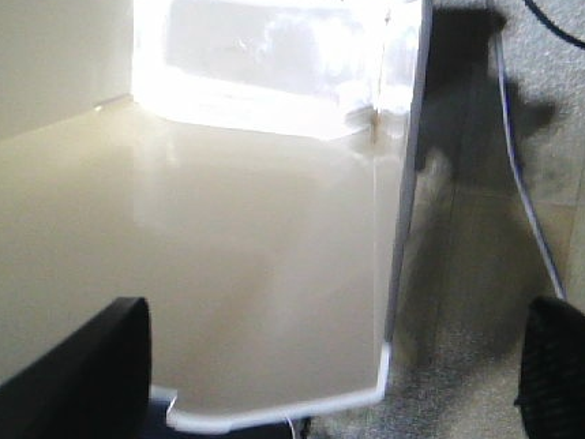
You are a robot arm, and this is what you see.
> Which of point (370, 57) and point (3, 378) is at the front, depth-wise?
point (3, 378)
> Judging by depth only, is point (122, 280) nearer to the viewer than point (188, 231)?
yes
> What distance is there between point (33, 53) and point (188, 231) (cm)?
21.0 cm
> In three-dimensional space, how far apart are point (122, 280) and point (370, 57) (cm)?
40.4 cm
